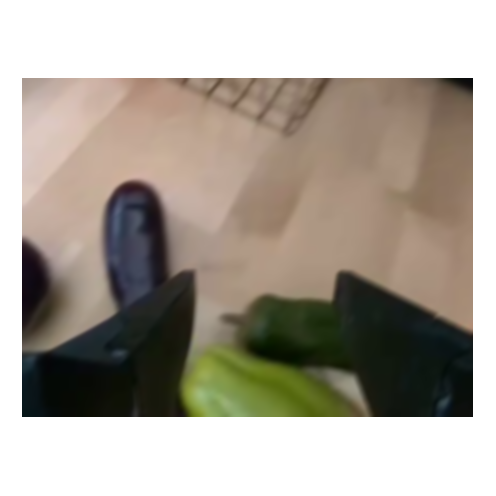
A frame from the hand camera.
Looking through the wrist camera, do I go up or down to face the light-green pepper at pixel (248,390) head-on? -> down
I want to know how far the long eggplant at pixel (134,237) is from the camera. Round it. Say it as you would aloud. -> twenty-three centimetres
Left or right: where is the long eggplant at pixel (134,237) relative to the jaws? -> left
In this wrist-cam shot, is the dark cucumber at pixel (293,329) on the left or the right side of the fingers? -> right
